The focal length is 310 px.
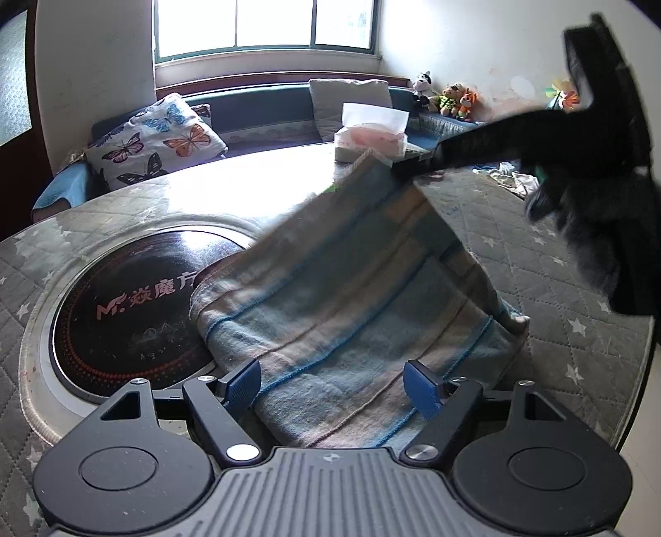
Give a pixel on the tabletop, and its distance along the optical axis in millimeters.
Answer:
(537, 256), 337 millimeters

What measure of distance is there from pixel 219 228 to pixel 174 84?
2.01 meters

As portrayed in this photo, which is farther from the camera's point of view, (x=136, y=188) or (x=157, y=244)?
(x=136, y=188)

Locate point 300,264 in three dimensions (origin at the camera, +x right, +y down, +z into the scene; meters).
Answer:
(-0.025, -0.020, 0.227)

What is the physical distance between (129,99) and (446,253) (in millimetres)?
1941

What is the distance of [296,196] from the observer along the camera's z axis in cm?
40.6

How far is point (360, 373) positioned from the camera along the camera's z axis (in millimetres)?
176

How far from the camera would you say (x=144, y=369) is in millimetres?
198

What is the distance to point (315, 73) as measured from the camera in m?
1.99

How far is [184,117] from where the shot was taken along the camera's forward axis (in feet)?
4.03

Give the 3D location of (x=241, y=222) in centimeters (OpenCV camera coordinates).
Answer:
(-11.0, -8.3, 35.1)

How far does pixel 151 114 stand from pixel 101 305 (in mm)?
1450

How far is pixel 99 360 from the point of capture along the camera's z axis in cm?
19.7

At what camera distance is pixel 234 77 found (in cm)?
168.9

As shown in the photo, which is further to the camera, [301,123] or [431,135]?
[431,135]

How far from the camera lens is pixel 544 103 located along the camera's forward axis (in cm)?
130.7

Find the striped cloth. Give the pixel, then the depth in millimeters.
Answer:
[355,314], 212 millimeters

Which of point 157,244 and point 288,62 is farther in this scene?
point 288,62

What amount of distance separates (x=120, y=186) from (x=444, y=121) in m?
2.06
